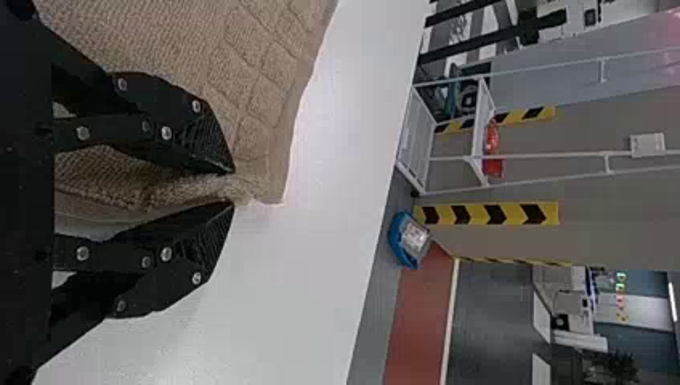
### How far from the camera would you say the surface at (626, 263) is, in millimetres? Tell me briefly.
The surface at (626, 263) appears at a camera distance of 2032 millimetres.

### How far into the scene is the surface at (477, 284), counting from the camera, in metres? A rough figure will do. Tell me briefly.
The range from the camera to the surface at (477, 284) is 3.22 metres.

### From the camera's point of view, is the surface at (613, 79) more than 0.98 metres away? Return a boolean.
True

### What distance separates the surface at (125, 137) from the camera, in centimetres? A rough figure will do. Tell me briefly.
The distance between the lens and the surface at (125, 137) is 13 centimetres.

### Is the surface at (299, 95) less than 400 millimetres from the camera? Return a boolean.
True

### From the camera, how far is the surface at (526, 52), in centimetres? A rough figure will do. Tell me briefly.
From the viewpoint of this photo, the surface at (526, 52) is 229 centimetres away.

